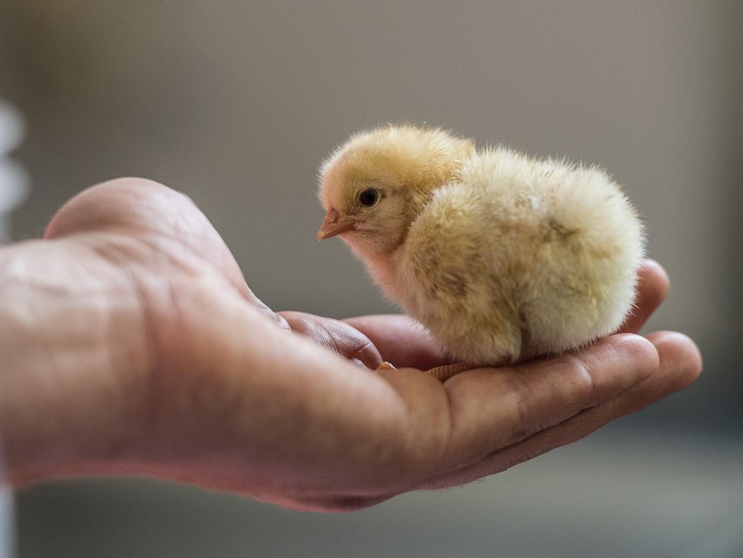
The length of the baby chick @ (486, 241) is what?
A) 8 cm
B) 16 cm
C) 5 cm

A

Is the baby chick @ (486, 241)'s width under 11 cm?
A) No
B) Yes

B

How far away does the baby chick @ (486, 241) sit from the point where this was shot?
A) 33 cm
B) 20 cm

A

